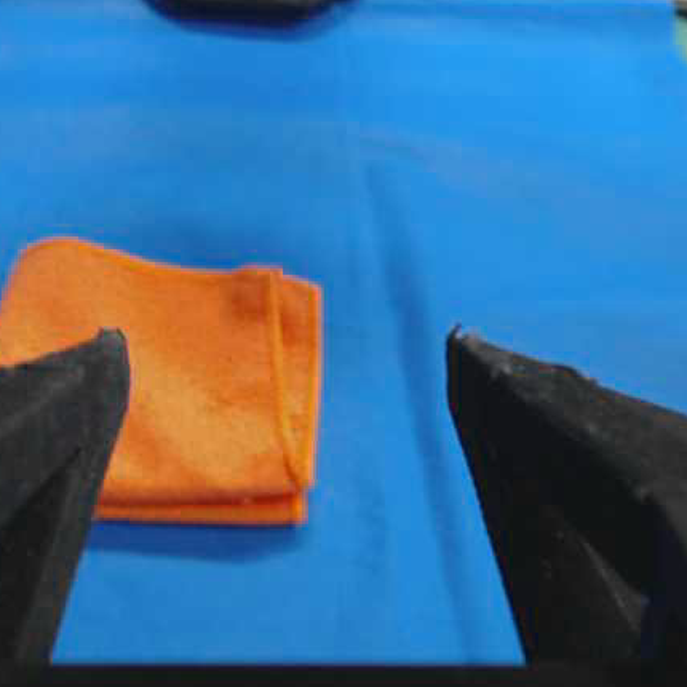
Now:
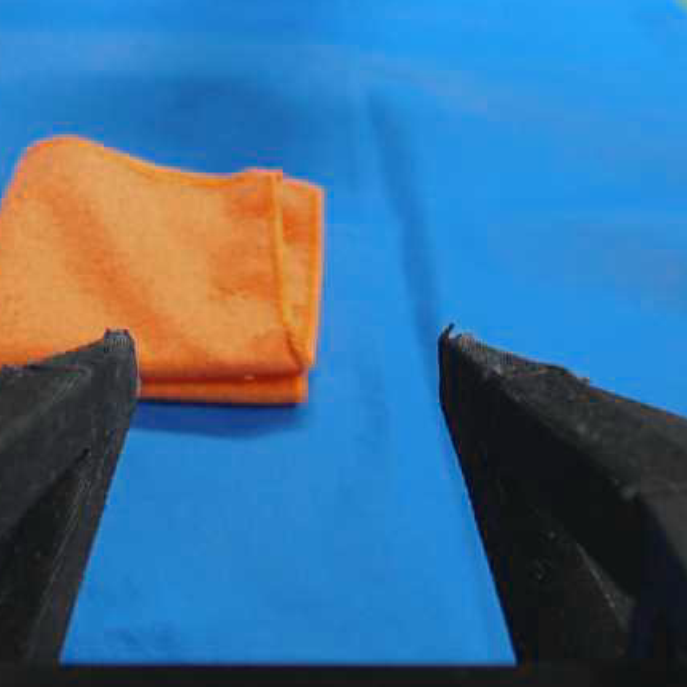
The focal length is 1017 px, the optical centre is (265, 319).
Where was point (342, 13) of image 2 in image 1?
[341, 79]
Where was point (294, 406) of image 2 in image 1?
[293, 527]
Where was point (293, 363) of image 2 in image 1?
[291, 485]
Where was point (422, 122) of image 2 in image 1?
[422, 199]
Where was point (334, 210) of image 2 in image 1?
[333, 301]
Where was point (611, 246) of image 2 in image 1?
[613, 335]
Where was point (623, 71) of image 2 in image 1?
[626, 135]
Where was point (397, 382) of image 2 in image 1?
[397, 495]
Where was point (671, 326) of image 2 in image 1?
hidden
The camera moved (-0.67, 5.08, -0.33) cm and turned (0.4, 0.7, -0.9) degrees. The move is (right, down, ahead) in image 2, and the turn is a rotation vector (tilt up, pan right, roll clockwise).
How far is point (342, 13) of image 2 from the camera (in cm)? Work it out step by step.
Same point in image 1: (341, 79)
Lens distortion: small
Corrected for the turn = (341, 79) rotated by (-0.4, -0.7, 0.9) degrees = (332, 88)
Disparity in y = 88 - 13 = 75 px
Pixels from centre = 88 - 319 = -231 px
Depth = (focal length * move down - pixels from centre * move ahead) / disparity = (1017 * 5.08 - (-231) * (-0.33)) / 75 = (5166.36 - 76.23) / 75 = 5090.13 / 75 = 67.9 cm
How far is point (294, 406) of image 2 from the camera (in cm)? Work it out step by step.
Same point in image 1: (293, 527)
Lens distortion: small
Corrected for the turn = (293, 527) rotated by (-0.4, -0.7, 0.9) degrees = (277, 535)
Disparity in y = 535 - 406 = 129 px
Pixels from centre = 535 - 319 = 216 px
Depth = (focal length * move down - pixels from centre * move ahead) / disparity = (1017 * 5.08 - 216 * (-0.33)) / 129 = (5166.36 - (-71.28)) / 129 = 5237.64 / 129 = 40.6 cm
